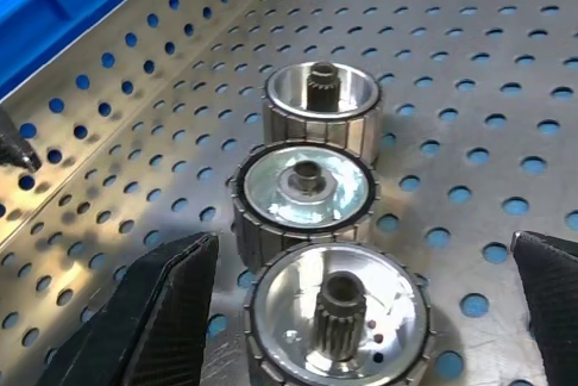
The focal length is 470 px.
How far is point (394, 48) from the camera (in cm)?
19.1
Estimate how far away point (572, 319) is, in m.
0.081
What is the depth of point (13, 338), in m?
0.149
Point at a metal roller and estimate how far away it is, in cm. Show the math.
Pixel: (338, 337)
Opposite edges: (247, 352), (432, 338)
Apparent size = √((432 − 247)² + (352 − 338)²) = 186 px
Actual size ≈ 3.5 cm
Depth = focal length × actual size ÷ apparent size = 470 × 3.5 ÷ 186 = 8.8 cm
